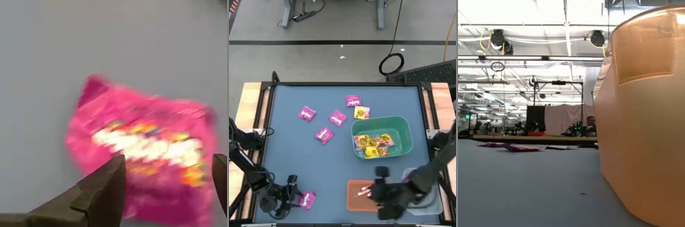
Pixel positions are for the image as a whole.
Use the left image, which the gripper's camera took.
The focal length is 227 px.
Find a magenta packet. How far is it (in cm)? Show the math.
Pixel: (144, 160)
Edges: (128, 218), (160, 96)
Apparent span = √((160 − 128)² + (218 − 96)²) = 126 px
Real span ≈ 7.1 cm
Distance = focal length × real span / apparent span = 227 × 7.1 / 126 = 12.8 cm
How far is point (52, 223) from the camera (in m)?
0.042
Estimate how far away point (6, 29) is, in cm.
15.6
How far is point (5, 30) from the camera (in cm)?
15.6
